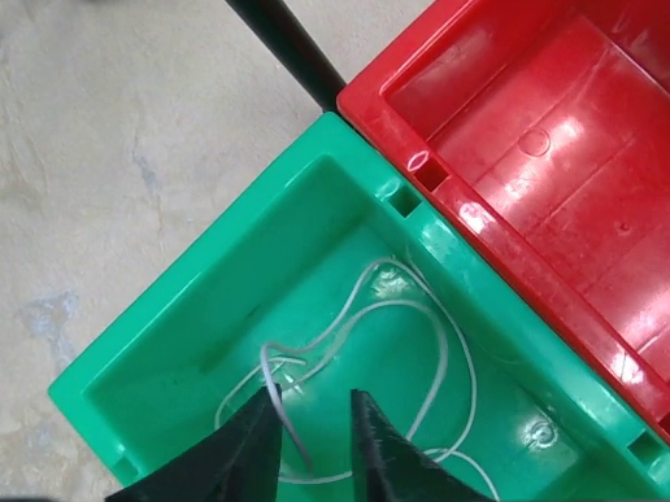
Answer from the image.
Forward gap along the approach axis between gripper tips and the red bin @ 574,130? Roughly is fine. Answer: 11 centimeters.
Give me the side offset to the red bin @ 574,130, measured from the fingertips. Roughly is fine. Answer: Right: 10 centimeters.
